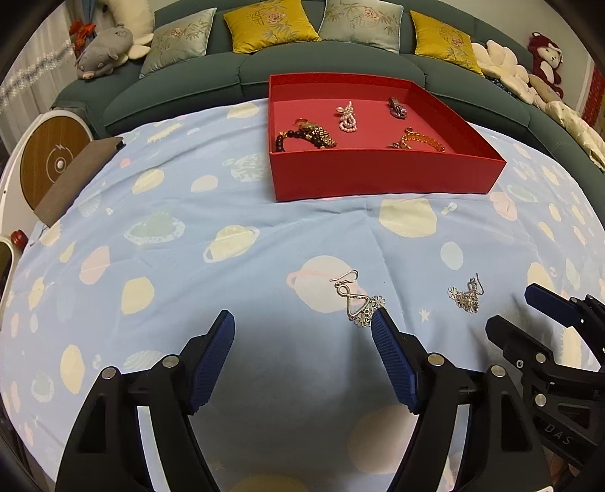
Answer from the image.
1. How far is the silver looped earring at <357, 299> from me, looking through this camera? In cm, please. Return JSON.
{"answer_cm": 14.8}
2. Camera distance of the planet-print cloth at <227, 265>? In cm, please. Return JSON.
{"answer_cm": 16.3}
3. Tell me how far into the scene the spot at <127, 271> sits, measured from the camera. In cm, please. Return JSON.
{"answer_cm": 16.0}
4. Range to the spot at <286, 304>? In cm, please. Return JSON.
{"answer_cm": 14.7}
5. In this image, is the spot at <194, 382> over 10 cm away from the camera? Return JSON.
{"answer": false}
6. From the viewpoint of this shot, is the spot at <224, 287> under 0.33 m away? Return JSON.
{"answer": true}
